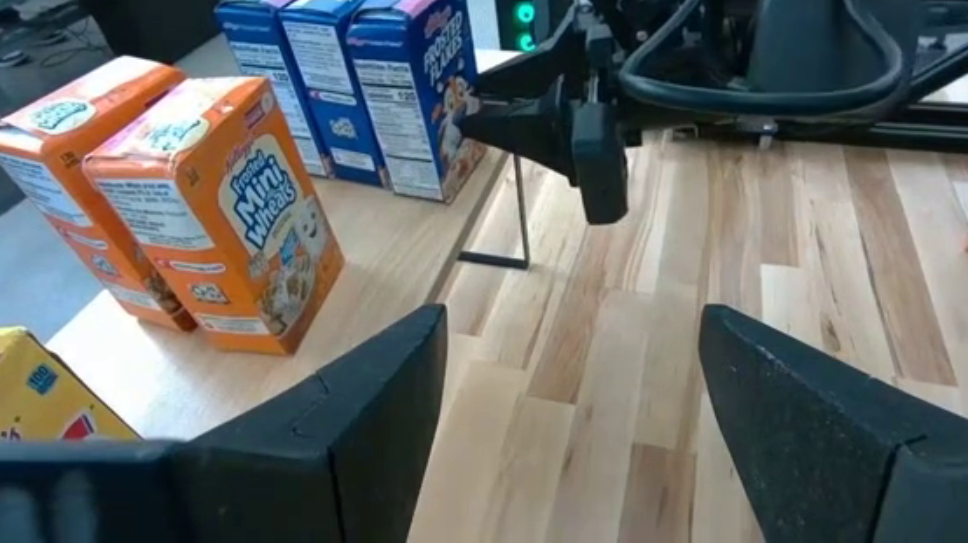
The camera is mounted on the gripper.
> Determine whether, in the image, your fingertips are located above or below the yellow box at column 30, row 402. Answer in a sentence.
The fingertips appear above the yellow box at column 30, row 402 in the image.
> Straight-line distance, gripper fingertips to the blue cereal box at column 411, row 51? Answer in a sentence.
From the end effector fingertips to the blue cereal box at column 411, row 51 it is 23.2 cm.
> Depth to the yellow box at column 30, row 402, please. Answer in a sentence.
The yellow box at column 30, row 402 has a depth from the camera of 15.4 cm.
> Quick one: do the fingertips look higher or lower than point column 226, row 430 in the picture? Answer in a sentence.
In the picture, the fingertips appear higher than point column 226, row 430.
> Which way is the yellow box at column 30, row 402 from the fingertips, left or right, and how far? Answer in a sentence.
With respect to the gripper tips, the lateral displacement of the yellow box at column 30, row 402 is 14.7 cm to the left.
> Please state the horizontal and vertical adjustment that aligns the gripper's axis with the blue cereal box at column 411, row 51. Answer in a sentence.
To center the blue cereal box at column 411, row 51 on the tool axis, the gripper moves 7.3 cm to the left and 4.4 cm up.
